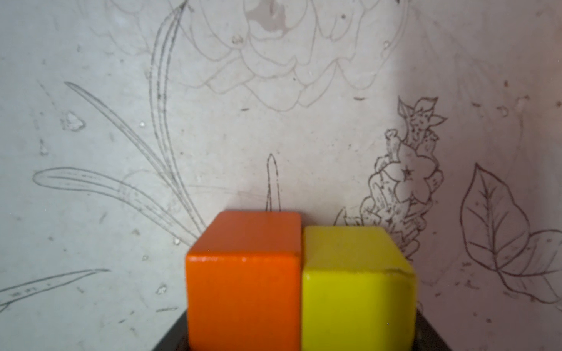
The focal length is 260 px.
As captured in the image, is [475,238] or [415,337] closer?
[415,337]

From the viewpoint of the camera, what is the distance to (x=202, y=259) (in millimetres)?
70

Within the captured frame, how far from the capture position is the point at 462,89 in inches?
3.43

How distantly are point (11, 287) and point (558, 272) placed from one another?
211mm

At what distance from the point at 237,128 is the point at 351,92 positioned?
0.04m

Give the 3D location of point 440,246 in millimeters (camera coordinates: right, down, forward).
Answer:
(62, 25, 99)

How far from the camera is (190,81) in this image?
0.09 m

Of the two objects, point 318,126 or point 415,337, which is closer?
point 415,337

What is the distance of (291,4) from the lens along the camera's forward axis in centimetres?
8.4

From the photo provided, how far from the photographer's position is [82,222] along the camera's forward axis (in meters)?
0.10

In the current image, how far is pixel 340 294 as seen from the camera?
2.77 inches

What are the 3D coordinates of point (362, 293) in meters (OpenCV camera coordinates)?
(0.022, 0.029, 0.070)

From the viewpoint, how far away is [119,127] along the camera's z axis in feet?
0.31

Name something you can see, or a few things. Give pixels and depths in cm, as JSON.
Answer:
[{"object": "yellow block", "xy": [357, 309], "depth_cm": 7.1}, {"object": "orange block", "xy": [245, 300], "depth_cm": 7.1}]

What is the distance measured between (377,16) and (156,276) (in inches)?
4.68

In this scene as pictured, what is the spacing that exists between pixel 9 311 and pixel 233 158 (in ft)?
0.33

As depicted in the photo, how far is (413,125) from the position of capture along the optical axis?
0.296ft

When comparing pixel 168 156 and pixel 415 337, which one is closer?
pixel 415 337
